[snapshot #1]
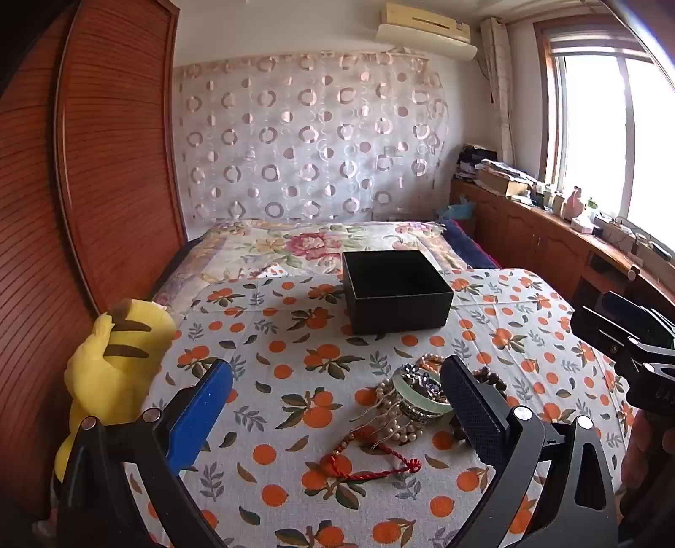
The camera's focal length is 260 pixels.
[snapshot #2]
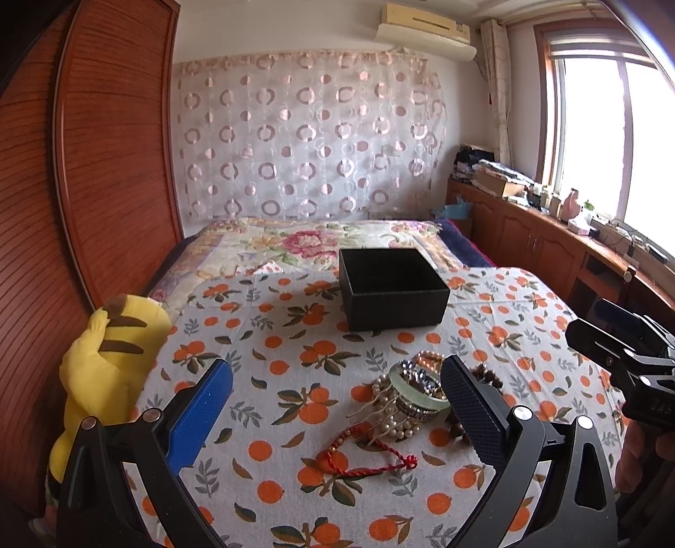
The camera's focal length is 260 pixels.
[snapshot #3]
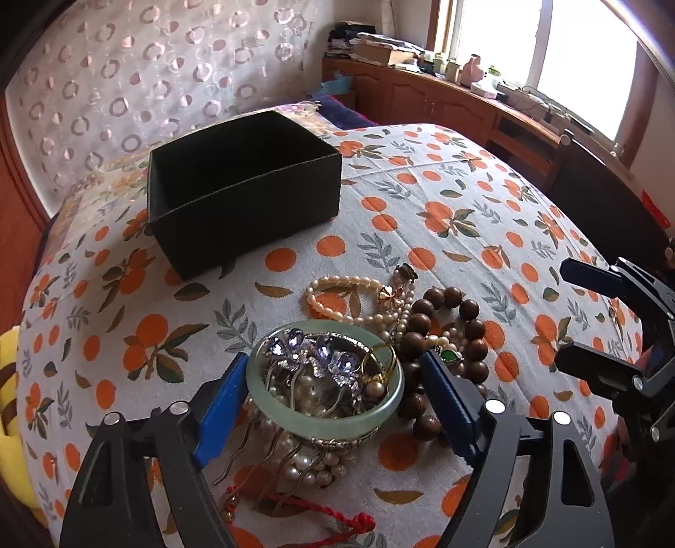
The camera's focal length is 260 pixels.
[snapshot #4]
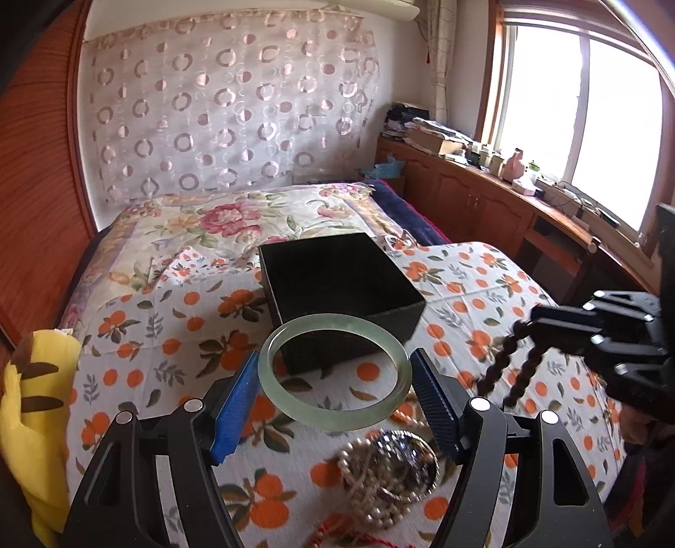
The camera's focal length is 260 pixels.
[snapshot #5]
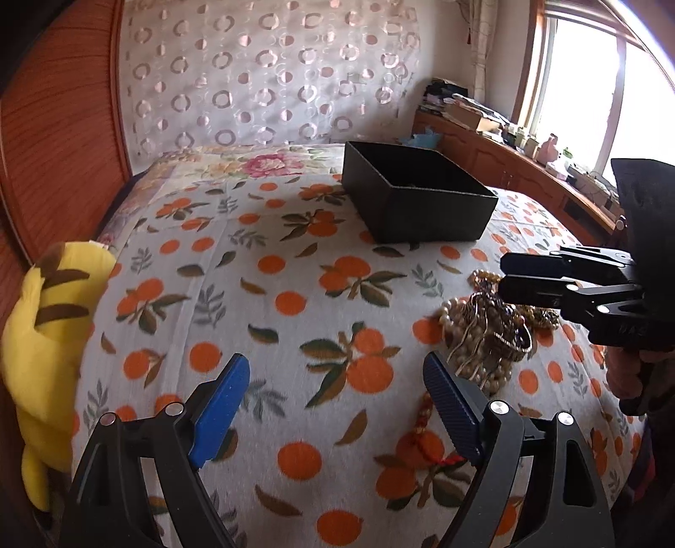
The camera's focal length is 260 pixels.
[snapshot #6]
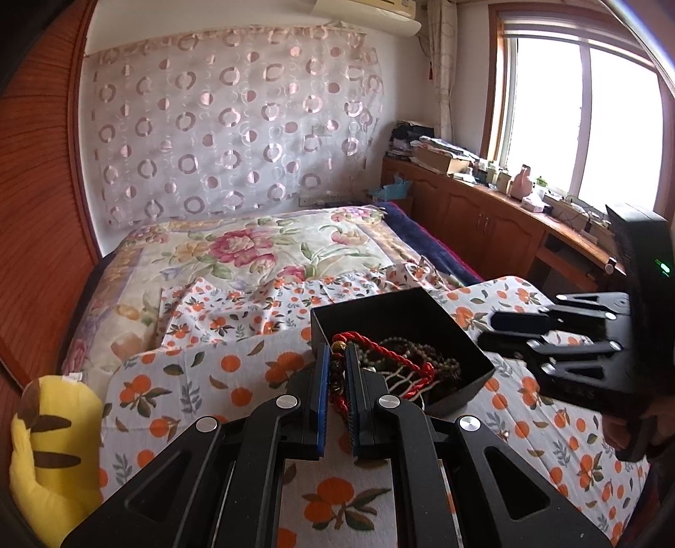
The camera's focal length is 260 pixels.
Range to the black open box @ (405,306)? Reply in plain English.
Looks like 27.8 centimetres.
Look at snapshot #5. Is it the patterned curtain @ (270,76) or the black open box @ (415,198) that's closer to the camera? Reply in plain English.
The closer one is the black open box.
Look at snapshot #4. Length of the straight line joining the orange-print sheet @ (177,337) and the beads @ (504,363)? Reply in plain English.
It's about 29.9 centimetres.
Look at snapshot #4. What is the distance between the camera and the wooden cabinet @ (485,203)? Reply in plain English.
Its depth is about 126.8 centimetres.
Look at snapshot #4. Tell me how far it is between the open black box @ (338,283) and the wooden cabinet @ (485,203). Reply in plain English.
137.1 centimetres or so.
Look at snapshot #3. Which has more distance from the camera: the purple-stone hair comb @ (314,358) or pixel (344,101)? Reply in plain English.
Pixel (344,101), it's more distant.
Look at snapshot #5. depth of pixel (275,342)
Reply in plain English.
Roughly 15.0 centimetres.
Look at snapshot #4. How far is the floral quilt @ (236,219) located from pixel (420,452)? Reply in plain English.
Estimated: 104.4 centimetres.
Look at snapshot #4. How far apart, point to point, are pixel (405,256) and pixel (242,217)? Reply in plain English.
Straight line: 84.4 centimetres.
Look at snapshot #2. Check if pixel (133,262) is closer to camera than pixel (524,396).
no
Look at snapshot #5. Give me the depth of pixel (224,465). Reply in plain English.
I'd say 9.6 centimetres.
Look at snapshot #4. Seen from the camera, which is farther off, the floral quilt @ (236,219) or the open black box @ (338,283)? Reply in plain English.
The more distant is the floral quilt.
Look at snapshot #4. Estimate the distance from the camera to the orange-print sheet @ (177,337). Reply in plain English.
I'd say 22.9 centimetres.
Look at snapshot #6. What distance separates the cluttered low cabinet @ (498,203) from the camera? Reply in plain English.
Somewhere near 122.0 centimetres.
